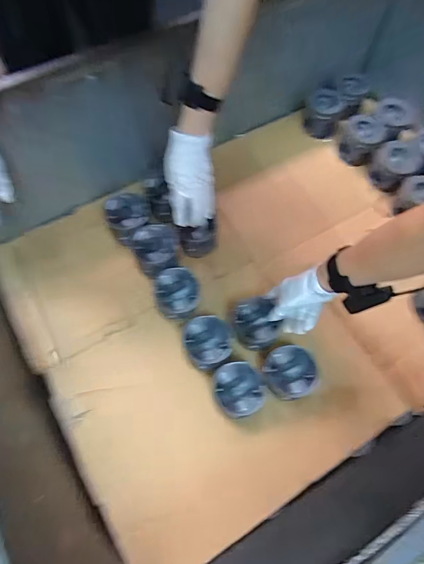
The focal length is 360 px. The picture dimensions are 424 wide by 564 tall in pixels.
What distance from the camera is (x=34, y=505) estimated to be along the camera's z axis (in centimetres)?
51.7

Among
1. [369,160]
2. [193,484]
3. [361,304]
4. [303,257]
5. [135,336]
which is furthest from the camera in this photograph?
[369,160]

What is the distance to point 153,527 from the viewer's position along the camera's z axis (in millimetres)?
577

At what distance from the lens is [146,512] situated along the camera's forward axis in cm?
58.5

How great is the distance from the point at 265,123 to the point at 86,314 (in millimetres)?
657

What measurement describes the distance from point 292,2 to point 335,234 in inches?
18.59

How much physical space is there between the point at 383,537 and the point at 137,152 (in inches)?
28.67

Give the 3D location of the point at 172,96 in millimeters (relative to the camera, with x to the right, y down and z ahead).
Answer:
(-66, -307, 600)

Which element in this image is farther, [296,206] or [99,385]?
[296,206]

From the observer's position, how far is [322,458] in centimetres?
62.4

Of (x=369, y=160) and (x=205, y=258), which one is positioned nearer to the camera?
(x=205, y=258)

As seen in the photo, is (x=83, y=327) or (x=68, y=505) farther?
(x=83, y=327)

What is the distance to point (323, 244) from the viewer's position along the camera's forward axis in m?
0.797

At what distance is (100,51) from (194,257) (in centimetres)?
39.1

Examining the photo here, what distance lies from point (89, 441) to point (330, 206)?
0.706m

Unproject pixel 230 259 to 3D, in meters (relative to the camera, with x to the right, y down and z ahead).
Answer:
(0.039, -0.047, 0.767)

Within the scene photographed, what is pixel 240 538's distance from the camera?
574 millimetres

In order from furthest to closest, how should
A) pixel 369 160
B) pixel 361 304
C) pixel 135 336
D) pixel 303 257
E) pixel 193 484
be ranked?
pixel 369 160 > pixel 303 257 > pixel 135 336 > pixel 193 484 > pixel 361 304

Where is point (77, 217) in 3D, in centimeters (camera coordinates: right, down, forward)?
(-30.1, -14.5, 80.1)

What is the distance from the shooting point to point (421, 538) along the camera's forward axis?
324 mm

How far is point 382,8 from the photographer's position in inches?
31.89

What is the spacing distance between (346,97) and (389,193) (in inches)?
10.38

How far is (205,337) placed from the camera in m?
0.668
